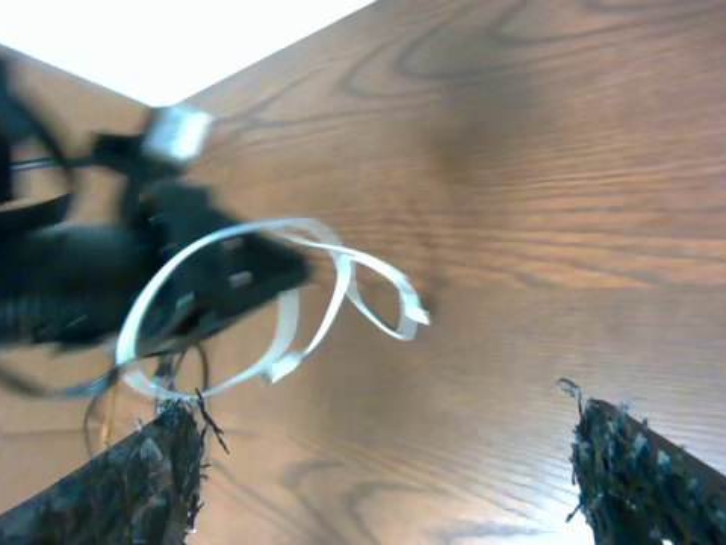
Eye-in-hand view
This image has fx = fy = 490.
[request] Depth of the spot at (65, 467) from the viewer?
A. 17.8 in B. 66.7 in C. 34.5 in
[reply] C
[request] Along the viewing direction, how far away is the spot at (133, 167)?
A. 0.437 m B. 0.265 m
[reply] B
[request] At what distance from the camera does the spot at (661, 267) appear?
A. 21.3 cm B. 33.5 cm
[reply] B
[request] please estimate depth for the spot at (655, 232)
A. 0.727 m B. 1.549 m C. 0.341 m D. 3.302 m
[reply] C
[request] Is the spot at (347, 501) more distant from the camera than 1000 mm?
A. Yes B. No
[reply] B
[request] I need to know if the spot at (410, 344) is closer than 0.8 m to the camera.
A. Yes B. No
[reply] A
